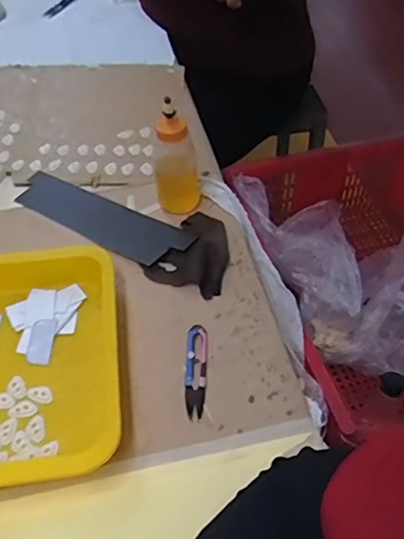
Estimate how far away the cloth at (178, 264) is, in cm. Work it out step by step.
Edges: (142, 266), (220, 293)
Actual span ≈ 9.4 cm
Span in the image = √((220 - 142)² + (293 - 266)²) = 83 px
Focal length ≈ 570 px
Distance = focal length × actual span / span in the image = 570 × 9.4 / 83 = 64.6 cm
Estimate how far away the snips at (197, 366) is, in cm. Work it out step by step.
Edges: (196, 324), (193, 419)
Actual span ≈ 9.2 cm
Span in the image = √((196 - 193)² + (419 - 324)²) = 95 px
Distance = focal length × actual span / span in the image = 570 × 9.2 / 95 = 55.2 cm
